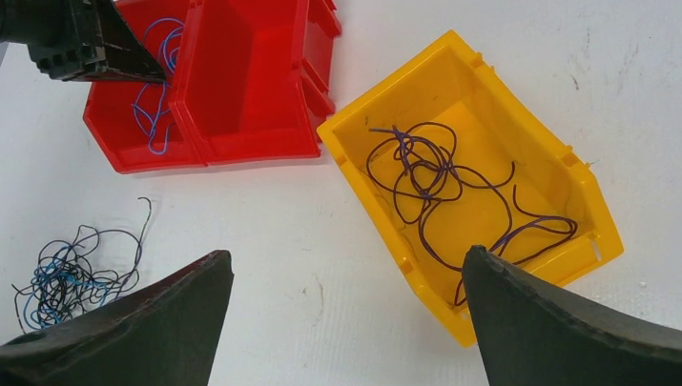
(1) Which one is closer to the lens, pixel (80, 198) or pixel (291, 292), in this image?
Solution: pixel (291, 292)
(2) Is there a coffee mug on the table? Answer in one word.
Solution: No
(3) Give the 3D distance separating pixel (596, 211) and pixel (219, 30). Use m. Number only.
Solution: 0.365
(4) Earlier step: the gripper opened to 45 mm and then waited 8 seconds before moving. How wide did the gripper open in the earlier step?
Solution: The gripper opened to 45 mm.
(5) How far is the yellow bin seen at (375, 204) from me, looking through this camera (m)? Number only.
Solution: 0.270
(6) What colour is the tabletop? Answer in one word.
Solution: White
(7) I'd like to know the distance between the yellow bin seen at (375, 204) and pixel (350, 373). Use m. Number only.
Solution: 0.144
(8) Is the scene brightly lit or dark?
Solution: The scene is brightly lit.
